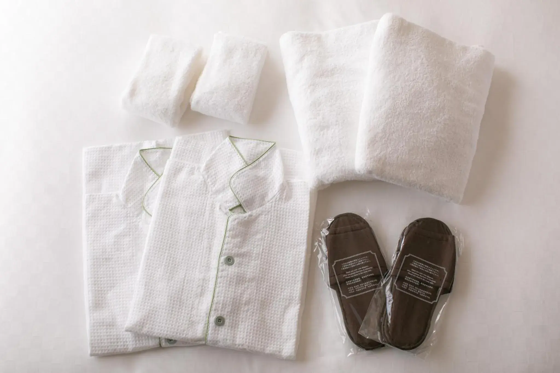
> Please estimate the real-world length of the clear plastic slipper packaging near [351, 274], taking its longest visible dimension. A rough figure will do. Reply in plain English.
Best guess, 0.3 meters.
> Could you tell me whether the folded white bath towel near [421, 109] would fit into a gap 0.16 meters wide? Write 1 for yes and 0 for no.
0
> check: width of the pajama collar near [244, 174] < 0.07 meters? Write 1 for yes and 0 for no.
0
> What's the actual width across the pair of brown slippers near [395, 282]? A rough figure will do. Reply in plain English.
Close to 0.3 meters.
